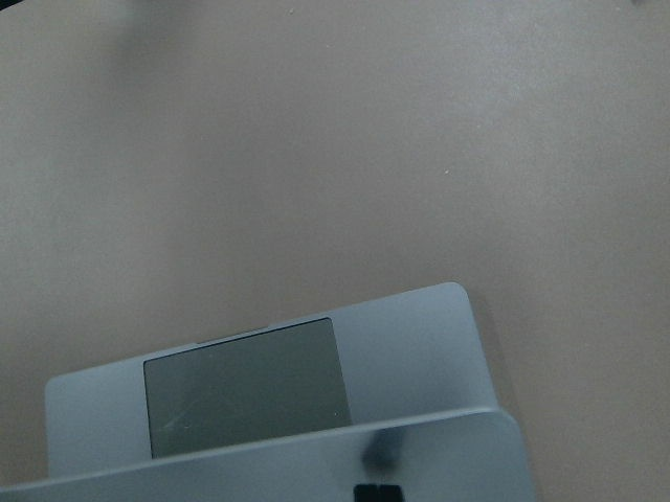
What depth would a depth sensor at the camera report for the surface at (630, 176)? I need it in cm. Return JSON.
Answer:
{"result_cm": 28.6}
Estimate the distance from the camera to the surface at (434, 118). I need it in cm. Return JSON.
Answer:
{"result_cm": 32.5}
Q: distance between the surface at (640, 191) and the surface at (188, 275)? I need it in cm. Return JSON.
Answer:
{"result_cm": 29.6}
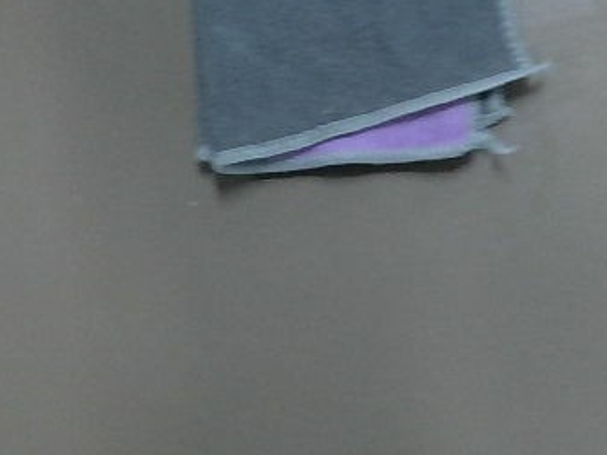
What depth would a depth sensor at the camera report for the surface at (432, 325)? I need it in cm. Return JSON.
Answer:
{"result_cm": 32.2}
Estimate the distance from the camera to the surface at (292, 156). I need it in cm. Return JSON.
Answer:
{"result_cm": 33.8}
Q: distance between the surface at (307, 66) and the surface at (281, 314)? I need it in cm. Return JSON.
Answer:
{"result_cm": 10.1}
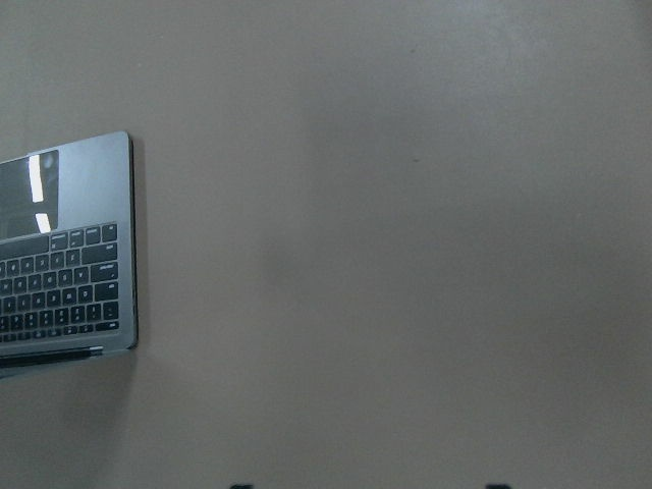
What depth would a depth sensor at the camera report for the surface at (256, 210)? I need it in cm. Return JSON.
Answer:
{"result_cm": 41.5}
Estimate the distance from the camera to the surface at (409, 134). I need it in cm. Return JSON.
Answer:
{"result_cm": 38.3}
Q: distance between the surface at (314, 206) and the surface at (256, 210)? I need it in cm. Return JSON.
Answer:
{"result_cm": 5.4}
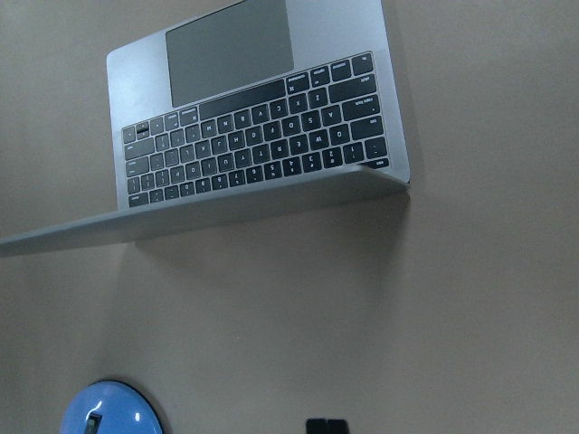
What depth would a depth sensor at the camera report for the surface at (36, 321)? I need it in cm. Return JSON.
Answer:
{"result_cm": 50.1}
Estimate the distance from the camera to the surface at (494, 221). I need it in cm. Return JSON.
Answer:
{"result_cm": 32.1}
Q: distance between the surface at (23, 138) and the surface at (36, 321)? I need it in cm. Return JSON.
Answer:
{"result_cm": 22.9}
